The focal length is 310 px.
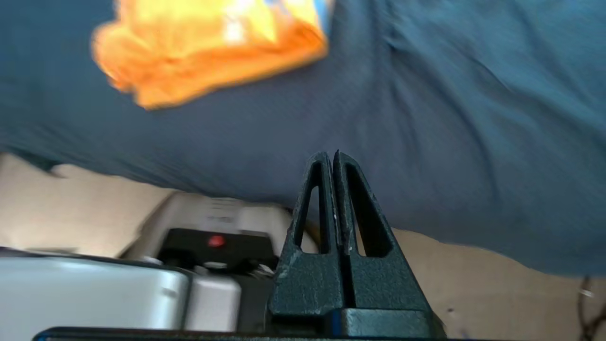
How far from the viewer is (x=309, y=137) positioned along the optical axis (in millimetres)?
345

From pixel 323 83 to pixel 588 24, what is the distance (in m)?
0.28

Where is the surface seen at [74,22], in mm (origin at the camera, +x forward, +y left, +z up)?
(442, 339, 220)

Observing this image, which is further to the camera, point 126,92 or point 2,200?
point 2,200

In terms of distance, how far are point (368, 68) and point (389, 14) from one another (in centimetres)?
7.5

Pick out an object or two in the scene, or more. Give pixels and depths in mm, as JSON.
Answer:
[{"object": "garment", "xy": [208, 52], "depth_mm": 365}]

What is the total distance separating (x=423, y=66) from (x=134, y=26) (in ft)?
1.14

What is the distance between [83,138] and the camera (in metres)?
0.44

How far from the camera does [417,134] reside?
0.33 metres

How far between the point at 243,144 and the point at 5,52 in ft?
1.35

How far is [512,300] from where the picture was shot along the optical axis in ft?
2.47

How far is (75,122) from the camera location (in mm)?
423

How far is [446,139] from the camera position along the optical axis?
12.58 inches

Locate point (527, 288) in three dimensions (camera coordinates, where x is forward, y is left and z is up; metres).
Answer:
(0.749, -0.556, -0.292)

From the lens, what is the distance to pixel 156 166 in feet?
1.38

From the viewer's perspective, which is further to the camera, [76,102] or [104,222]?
[104,222]

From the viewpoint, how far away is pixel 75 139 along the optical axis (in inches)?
17.29
